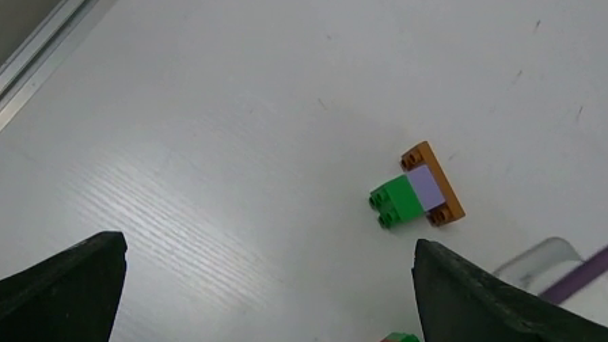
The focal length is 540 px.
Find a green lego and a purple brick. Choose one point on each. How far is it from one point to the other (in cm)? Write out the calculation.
Green lego: at (394, 201), depth ≈ 38.4 cm
Purple brick: at (428, 192), depth ≈ 39.0 cm
Offset in the image plane ≈ 2.7 cm
Depth offset = 39.0 - 38.4 = 0.6 cm
Total distance = √(offset in the image plane² + depth offset²) = √(2.7² + 0.6²) = 2.8 cm
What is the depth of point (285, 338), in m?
0.381
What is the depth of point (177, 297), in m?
0.374
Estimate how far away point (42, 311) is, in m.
0.102
